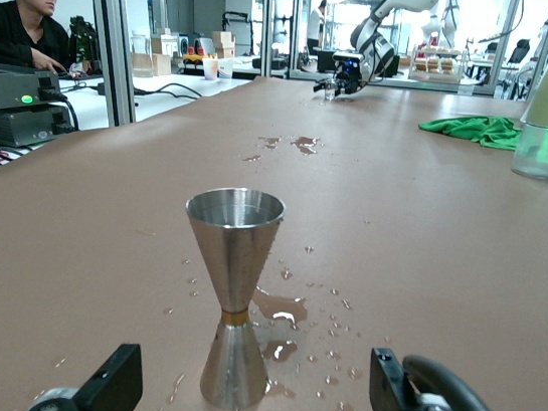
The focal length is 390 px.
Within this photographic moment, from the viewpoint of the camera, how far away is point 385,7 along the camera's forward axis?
139.3 centimetres

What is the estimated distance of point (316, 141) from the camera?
31.39 inches

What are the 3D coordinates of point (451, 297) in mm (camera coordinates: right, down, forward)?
(151, 78, 324)

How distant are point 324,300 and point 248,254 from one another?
0.508 ft

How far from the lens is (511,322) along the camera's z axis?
0.298 metres

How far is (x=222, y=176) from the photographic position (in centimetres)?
57.2

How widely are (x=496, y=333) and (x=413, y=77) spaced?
2427 mm

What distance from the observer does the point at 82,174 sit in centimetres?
54.7

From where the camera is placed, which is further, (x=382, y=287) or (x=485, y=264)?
(x=485, y=264)

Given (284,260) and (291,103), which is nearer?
(284,260)

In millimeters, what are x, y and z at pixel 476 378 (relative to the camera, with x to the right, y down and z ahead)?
(131, 112, 244)

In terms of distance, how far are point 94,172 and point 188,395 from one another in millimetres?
423

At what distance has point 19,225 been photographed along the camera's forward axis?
402mm

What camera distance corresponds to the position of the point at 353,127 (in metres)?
0.958

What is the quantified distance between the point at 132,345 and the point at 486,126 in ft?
3.145

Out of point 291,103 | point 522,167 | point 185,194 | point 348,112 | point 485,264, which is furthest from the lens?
point 291,103

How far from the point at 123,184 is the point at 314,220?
0.263 m

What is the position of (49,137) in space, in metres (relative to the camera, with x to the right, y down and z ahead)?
(-0.417, -0.127, 0.732)

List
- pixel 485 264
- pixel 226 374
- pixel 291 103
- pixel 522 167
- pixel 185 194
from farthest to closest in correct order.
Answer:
1. pixel 291 103
2. pixel 522 167
3. pixel 185 194
4. pixel 485 264
5. pixel 226 374

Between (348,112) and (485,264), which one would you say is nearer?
(485,264)

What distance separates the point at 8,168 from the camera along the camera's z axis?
556 mm

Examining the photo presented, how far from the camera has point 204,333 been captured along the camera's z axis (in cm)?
27.1

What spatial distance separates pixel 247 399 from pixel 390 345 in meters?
0.109
